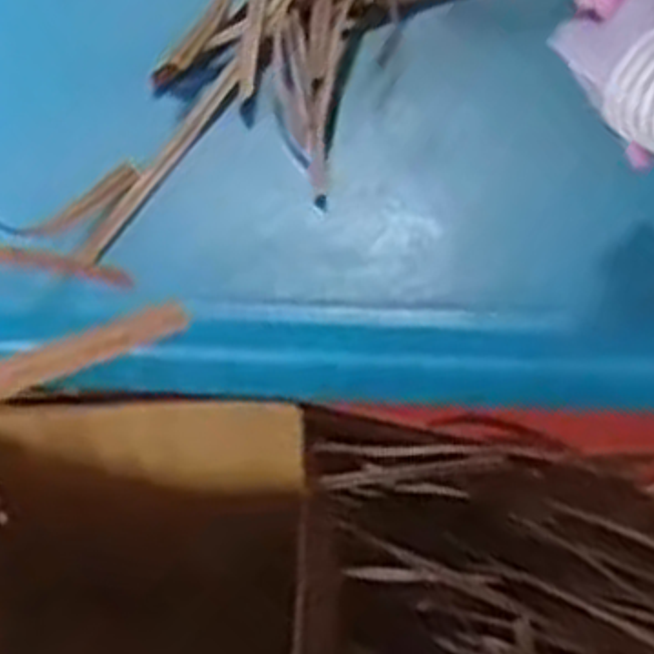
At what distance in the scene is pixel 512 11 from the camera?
75.9 centimetres

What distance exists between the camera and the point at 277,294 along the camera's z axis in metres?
0.65

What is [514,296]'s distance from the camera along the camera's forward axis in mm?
627

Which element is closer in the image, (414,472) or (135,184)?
(135,184)

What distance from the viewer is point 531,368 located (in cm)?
60.3

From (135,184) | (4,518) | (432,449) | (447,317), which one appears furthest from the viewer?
(432,449)

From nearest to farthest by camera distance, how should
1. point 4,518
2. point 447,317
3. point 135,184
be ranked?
point 447,317, point 135,184, point 4,518

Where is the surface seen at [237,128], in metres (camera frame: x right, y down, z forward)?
(-0.046, -0.102, 0.715)

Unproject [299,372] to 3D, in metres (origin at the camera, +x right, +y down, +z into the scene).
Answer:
(-0.012, 0.020, 0.626)

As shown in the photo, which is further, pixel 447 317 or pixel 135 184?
pixel 135 184

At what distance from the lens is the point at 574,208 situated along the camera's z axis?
0.63m

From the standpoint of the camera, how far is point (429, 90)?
715 mm

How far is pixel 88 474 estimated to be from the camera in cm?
91.2

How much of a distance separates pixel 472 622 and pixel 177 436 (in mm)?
245

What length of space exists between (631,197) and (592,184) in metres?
0.02

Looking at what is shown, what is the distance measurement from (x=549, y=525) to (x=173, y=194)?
1.391 feet

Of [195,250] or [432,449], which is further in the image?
[432,449]

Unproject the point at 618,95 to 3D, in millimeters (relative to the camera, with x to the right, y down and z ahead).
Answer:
(113, -90, 537)

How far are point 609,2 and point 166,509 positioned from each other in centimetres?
47.3

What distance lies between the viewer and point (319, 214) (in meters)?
0.67

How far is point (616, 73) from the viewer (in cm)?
53.9

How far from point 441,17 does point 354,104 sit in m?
0.09

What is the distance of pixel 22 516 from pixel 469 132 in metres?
0.42
